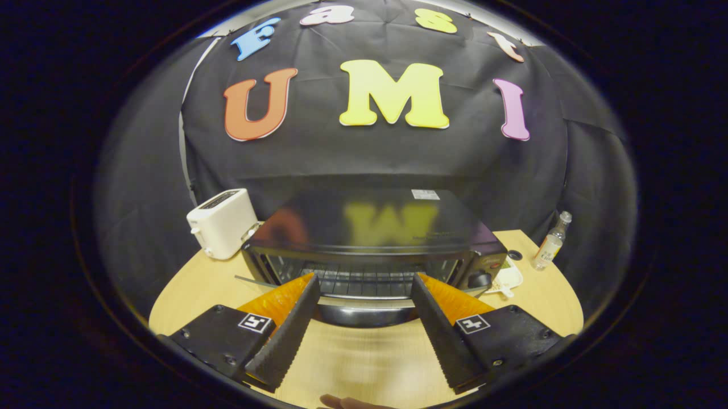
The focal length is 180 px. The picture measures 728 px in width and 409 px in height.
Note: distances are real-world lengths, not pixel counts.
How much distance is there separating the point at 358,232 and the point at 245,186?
1.826 feet

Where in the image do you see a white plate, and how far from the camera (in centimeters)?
(506, 279), 29.7 centimeters

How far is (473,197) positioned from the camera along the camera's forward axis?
577mm

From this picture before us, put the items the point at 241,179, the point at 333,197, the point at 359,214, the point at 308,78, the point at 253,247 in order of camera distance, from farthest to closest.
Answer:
the point at 241,179 > the point at 308,78 > the point at 333,197 > the point at 359,214 > the point at 253,247

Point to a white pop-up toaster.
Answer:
(223, 222)

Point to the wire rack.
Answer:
(358, 282)

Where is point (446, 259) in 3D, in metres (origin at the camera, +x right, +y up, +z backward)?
(0.083, -0.065, -0.177)

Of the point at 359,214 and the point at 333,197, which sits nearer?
the point at 359,214

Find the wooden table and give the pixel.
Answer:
(194, 289)

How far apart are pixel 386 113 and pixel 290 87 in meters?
0.338

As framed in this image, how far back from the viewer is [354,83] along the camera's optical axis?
440 millimetres

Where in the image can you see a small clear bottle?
[550,241]

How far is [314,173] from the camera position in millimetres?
547

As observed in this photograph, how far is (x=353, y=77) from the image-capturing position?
43.2 cm

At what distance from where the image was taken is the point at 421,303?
10.9cm

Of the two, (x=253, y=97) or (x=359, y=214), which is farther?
(x=253, y=97)

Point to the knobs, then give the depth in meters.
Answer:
[480, 278], 0.178 meters

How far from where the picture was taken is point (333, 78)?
0.429m

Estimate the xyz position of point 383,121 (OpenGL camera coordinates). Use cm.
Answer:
(4.3, 29.4, -49.2)

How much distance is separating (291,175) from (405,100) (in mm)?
453

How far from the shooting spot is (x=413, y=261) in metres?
0.176

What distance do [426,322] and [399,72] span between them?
2.228ft

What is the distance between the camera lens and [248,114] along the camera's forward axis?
448 mm
